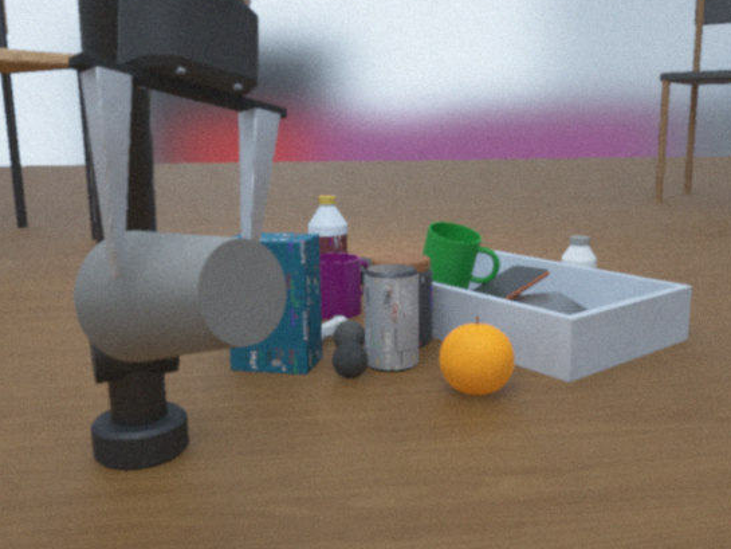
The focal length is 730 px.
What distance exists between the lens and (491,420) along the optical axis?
0.731 meters

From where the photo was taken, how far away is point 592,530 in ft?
1.742

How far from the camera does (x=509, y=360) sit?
30.52 inches

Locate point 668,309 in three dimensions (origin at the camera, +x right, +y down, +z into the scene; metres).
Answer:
(0.399, 0.046, 0.941)

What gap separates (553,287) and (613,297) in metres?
0.112

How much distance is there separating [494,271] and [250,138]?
0.695m

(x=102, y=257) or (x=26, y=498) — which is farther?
(x=26, y=498)

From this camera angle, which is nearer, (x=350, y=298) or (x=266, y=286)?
(x=266, y=286)

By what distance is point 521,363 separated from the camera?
89.0 centimetres

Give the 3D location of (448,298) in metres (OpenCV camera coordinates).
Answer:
(0.113, 0.033, 0.981)

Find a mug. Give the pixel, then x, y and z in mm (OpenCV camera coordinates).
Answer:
[341,285], at (-36, 16, 1107)

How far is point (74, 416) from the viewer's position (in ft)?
2.527

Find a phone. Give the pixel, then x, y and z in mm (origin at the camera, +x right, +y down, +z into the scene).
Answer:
(513, 282), at (217, 12, 1060)

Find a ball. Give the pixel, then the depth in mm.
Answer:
(350, 360), 839 mm

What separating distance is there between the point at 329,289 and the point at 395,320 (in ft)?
0.862

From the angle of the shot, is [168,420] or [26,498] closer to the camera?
[26,498]

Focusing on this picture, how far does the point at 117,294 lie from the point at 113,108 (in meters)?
0.091

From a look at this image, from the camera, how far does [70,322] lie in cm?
113.0

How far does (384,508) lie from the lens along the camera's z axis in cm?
57.3

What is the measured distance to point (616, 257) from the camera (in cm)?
158.2
